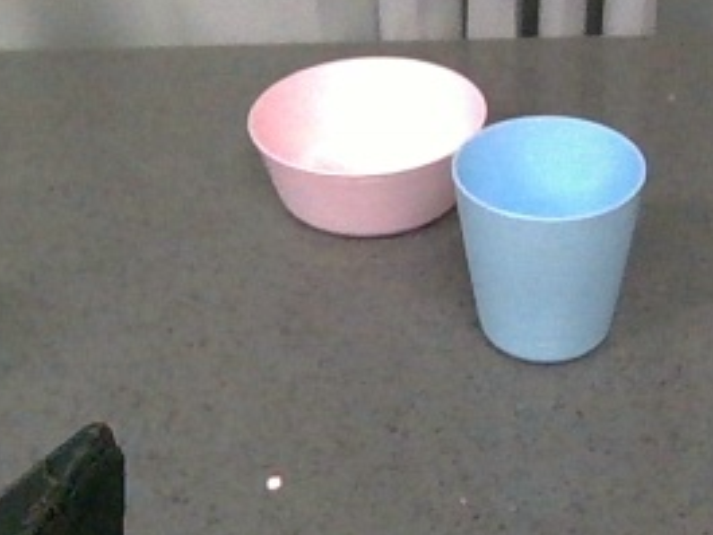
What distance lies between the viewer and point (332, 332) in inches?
18.75

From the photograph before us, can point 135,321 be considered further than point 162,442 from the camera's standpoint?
Yes

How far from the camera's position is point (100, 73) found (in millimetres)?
707

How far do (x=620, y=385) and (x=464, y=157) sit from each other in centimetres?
11.3

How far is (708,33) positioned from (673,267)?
28.1cm

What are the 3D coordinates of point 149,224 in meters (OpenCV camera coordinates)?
(-0.104, -0.023, 0.559)

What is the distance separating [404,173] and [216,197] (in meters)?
0.12

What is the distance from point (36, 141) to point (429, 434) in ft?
1.09

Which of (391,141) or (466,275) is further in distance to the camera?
(391,141)

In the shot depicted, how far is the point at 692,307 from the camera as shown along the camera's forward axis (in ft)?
1.54

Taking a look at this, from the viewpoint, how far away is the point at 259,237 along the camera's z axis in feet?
1.77

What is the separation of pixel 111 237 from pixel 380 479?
0.22 metres

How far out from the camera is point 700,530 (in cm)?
37.0

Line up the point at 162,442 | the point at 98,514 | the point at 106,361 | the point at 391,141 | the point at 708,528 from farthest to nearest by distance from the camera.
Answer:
the point at 391,141 > the point at 106,361 > the point at 162,442 > the point at 708,528 > the point at 98,514

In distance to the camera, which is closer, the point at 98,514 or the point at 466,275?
the point at 98,514

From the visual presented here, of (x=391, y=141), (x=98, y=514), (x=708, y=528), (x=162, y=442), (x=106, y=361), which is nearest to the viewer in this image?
(x=98, y=514)

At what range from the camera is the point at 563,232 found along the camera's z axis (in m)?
0.40

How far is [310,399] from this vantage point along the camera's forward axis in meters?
0.44

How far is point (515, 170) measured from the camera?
457 mm

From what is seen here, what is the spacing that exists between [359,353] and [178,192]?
170 millimetres

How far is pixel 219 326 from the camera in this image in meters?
0.49

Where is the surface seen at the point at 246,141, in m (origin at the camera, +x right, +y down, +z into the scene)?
(-0.062, -0.073, 0.620)

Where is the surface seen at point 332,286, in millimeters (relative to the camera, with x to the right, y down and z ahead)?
(-10, 8, 504)
